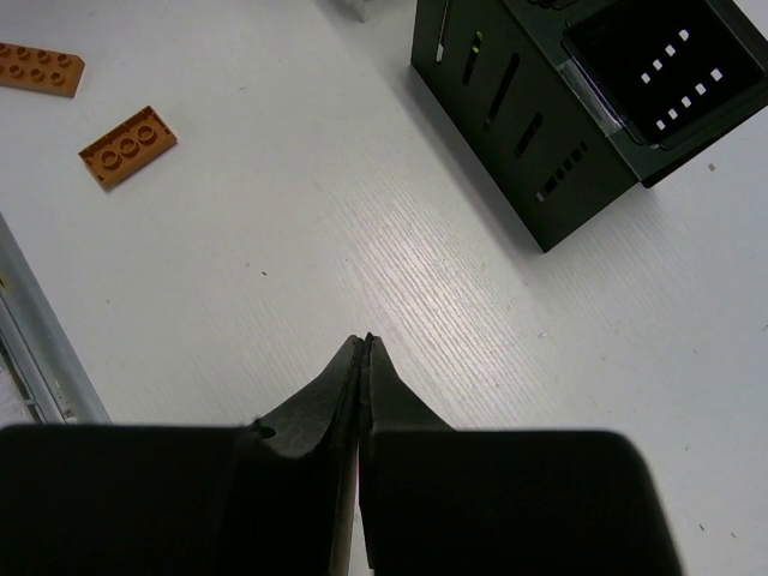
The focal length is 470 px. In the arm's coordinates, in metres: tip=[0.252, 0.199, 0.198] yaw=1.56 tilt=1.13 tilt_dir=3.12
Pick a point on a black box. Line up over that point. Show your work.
Black box: at (582, 101)
Spot straight below the gripper: (365, 380)
Offset right in the picture ≈ 0.105 m
Offset up in the picture ≈ 0.130 m
Picture right, in the arm's axes = (cos(yaw), sin(yaw)) = (cos(1.56), sin(1.56)) = (0.011, 1.000)
Picture up, in the arm's axes = (-sin(yaw), cos(yaw)) = (-1.000, 0.011)
Move = offset right × picture right + offset up × picture up = 0.105 × (0.011, 1.000) + 0.130 × (-1.000, 0.011) = (-0.129, 0.106) m
Goal = tip + move = (0.252, 0.199) + (-0.129, 0.106) = (0.123, 0.305) m
Length of the move = √((-0.129)² + 0.106²) = 0.167 m
Lined up to begin with (within 0.02 m)? 0.167 ≥ 0.02, so no
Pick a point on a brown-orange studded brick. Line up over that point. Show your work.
Brown-orange studded brick: at (142, 137)
Spot straight below the gripper: (365, 380)
Offset right in the picture ≈ -0.173 m
Offset up in the picture ≈ 0.179 m
Picture right, in the arm's axes = (cos(yaw), sin(yaw)) = (cos(1.56), sin(1.56)) = (0.011, 1.000)
Picture up, in the arm's axes = (-sin(yaw), cos(yaw)) = (-1.000, 0.011)
Move = offset right × picture right + offset up × picture up = -0.173 × (0.011, 1.000) + 0.179 × (-1.000, 0.011) = (-0.181, -0.171) m
Goal = tip + move = (0.252, 0.199) + (-0.181, -0.171) = (0.071, 0.028) m
Length of the move = √((-0.181)² + (-0.171)²) = 0.249 m
Lined up to begin with (within 0.02 m)? 0.249 ≥ 0.02, so no
